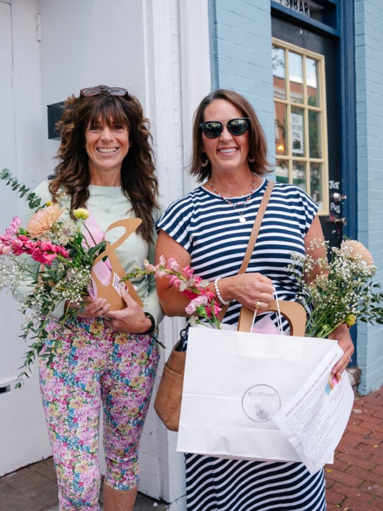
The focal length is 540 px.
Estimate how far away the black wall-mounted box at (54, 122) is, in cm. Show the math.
Edges: (56, 102), (57, 139)
Physical size ≈ 20.0 cm
Size in pixels = √((57 - 56)² + (139 - 102)²) = 37 px
Distance from the camera = focal length · physical size / size in pixels = 540 · 20.0 / 37 = 291.9 cm
